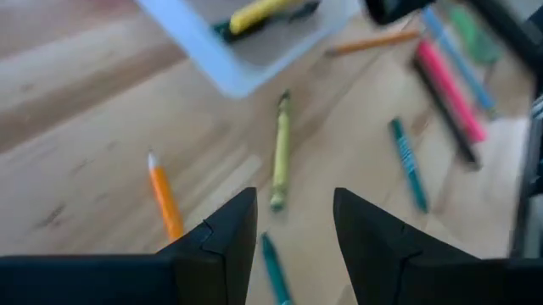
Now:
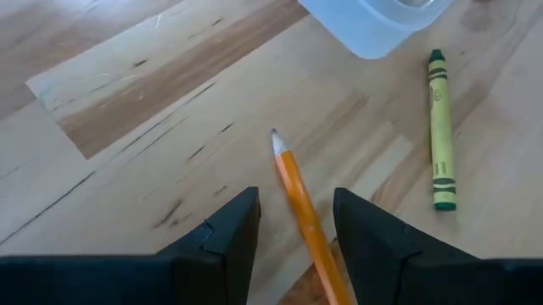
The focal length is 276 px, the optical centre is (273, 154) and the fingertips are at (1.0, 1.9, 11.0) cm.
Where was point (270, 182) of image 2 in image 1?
[143, 191]
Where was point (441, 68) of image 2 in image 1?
[286, 106]
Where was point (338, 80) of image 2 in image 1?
[209, 113]
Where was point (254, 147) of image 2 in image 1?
[131, 164]
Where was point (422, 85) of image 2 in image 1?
[274, 119]
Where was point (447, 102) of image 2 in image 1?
[287, 130]
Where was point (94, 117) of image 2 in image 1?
out of view
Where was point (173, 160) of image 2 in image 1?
[57, 172]
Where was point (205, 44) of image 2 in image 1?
[96, 75]
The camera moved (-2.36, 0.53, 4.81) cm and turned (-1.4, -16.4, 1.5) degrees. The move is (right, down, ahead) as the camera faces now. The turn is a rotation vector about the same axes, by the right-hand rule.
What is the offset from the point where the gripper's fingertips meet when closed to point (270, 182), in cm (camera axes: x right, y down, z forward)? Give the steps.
In image 1: (143, 191)
Lens distortion: small
Corrected for the turn = (143, 191) rotated by (1.4, 16.4, -1.5) degrees = (231, 183)
Parallax in x = 231 − 270 = -39 px
Pixels from centre = 231 − 273 = -42 px
Depth = (focal length × move right − pixels from centre × move ahead) ÷ parallax = (276 × (-2.36) − (-42) × 4.81) ÷ (-39) = (-651.36 − (-202.02)) ÷ (-39) = -449.34 ÷ (-39) = 11.5 cm
Right of the camera = (x − centre x) × depth ÷ focal length = (270 − 273) × 11.5 ÷ 276 = -0.1 cm
Down from the camera = (y − centre y) × depth ÷ focal length = (182 − 154) × 11.5 ÷ 276 = 1.2 cm
From the fingertips = (right, down, depth) − fingertips = (-0.1, 1.2, 11.5) − (1.0, 1.9, 11.0) = (-1.1, -0.7, 0.5) cm
Between the fingers? maybe
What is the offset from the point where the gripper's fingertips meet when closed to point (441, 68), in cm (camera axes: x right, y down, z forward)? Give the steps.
In image 1: (286, 106)
Lens distortion: small
Corrected for the turn = (286, 106) rotated by (1.4, 16.4, -1.5) degrees = (367, 95)
Parallax in x = 367 − 441 = -74 px
Pixels from centre = 367 − 273 = 94 px
Depth = (focal length × move right − pixels from centre × move ahead) ÷ parallax = (276 × (-2.36) − 94 × 4.81) ÷ (-74) = (-651.36 − 452.14) ÷ (-74) = -1103.5 ÷ (-74) = 14.9 cm
Right of the camera ≈ 9.2 cm
Down from the camera ≈ -4.8 cm
From the fingertips = (right, down, depth) − fingertips = (9.2, -4.8, 14.9) − (1.0, 1.9, 11.0) = (8.2, -6.7, 3.9) cm
Between the fingers? no
